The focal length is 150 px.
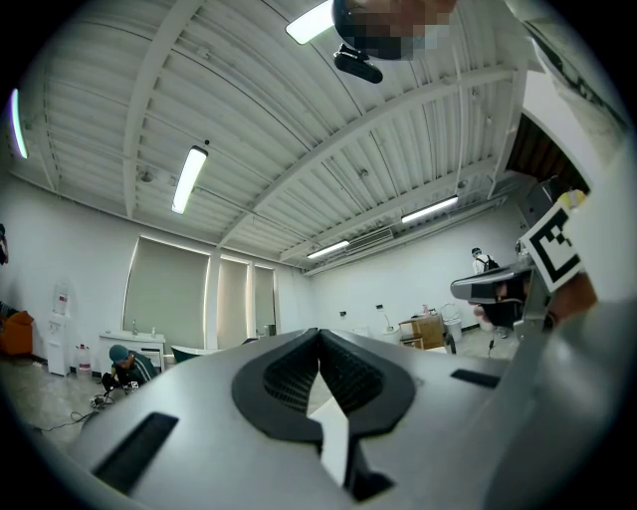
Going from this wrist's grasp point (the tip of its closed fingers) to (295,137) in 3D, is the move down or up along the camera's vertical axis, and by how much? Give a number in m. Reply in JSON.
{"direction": "up", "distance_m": 1.409}

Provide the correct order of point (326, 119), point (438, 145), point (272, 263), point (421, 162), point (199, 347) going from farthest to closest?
point (272, 263), point (199, 347), point (421, 162), point (438, 145), point (326, 119)

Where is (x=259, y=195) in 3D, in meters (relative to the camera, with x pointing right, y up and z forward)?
(-0.924, 0.944, 2.238)

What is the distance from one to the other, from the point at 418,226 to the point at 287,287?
14.193ft

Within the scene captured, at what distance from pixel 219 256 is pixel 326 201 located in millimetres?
2747

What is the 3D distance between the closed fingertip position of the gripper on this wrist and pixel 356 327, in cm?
467.8

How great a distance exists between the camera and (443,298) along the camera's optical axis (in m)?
2.946

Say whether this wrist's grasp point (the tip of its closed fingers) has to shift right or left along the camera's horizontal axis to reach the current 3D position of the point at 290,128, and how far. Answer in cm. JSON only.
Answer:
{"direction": "left", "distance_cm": 30.4}

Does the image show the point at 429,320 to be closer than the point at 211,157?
No

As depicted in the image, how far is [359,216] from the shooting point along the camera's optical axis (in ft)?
10.046

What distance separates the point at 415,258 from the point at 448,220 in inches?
50.70

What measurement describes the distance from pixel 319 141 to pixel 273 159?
631mm

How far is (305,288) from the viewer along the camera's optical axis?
208.45 inches

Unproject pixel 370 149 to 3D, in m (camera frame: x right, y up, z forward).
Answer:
(0.723, 1.409, 1.723)

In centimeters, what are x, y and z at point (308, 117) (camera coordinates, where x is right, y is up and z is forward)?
(-9.5, 146.7, 127.2)

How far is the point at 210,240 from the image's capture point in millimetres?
2891

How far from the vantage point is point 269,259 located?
162.72 inches

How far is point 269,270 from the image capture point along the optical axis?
4.457 meters

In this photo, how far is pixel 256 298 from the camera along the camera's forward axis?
3.783m

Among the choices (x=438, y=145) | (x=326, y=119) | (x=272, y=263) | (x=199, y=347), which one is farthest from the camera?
(x=272, y=263)

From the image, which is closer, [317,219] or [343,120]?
[343,120]

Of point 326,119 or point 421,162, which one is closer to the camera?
point 326,119

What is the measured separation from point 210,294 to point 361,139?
3.860 meters

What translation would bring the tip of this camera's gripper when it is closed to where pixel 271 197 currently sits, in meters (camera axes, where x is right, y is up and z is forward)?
(-0.672, 0.879, 1.949)

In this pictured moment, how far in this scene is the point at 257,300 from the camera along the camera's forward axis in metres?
3.782

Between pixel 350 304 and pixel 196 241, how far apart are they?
445.8cm

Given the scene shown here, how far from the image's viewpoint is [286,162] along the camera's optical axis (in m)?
1.785
